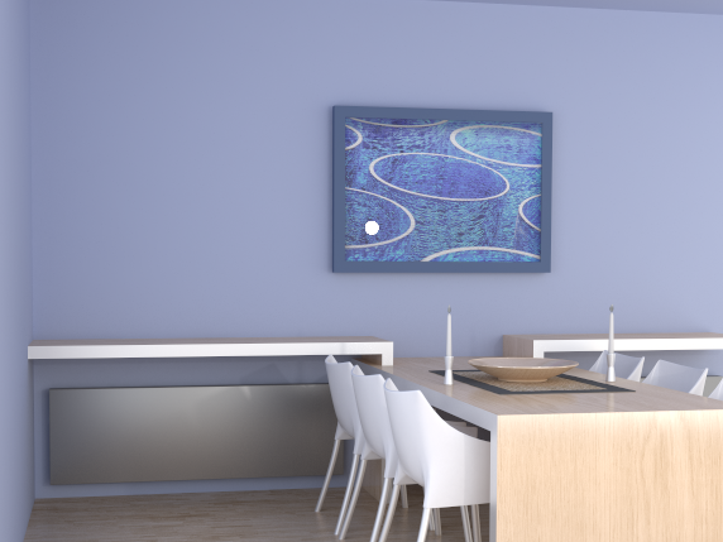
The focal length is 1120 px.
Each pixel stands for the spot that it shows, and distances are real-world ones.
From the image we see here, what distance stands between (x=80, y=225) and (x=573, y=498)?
122 inches

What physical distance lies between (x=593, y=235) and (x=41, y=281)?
310 cm

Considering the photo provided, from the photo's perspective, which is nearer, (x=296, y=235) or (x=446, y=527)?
(x=446, y=527)

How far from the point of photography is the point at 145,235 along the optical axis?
593 centimetres

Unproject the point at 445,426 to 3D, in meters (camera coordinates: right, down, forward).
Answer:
(0.30, 0.56, 4.04)

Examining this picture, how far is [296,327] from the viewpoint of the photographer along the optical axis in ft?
20.1

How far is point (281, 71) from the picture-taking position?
240 inches

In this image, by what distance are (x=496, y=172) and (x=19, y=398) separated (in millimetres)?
2910

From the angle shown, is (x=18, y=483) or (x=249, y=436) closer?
(x=18, y=483)

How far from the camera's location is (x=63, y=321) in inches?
230

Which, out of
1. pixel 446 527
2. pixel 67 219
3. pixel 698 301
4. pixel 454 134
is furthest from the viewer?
pixel 698 301

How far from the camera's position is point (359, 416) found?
482cm

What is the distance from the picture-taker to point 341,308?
6.18 m

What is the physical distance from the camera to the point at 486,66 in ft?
20.9

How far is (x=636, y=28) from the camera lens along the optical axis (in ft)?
21.5

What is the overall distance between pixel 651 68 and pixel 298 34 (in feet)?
6.79

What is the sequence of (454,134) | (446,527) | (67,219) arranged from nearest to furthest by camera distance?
(446,527), (67,219), (454,134)

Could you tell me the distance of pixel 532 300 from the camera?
253 inches

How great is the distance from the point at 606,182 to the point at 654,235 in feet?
1.41

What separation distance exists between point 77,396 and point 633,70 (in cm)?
362

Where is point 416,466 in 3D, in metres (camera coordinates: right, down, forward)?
(0.20, 0.72, 4.11)

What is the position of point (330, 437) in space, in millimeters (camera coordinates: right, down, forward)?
(-169, 912, 6090)

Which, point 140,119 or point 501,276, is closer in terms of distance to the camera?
point 140,119
